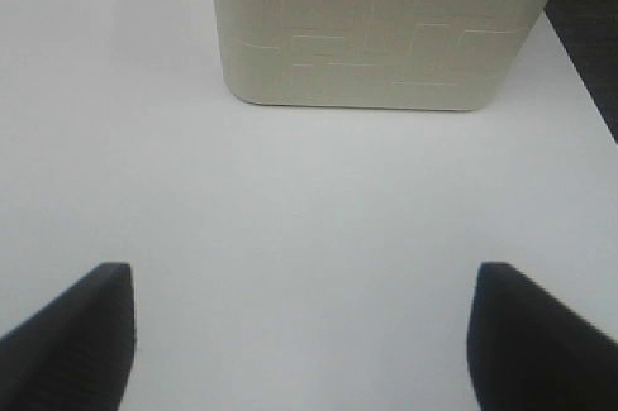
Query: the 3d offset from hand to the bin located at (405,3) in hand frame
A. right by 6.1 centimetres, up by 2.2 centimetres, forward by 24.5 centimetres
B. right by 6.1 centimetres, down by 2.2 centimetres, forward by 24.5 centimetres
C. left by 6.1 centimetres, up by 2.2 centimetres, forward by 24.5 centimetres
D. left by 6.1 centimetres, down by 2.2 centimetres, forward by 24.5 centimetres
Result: A.
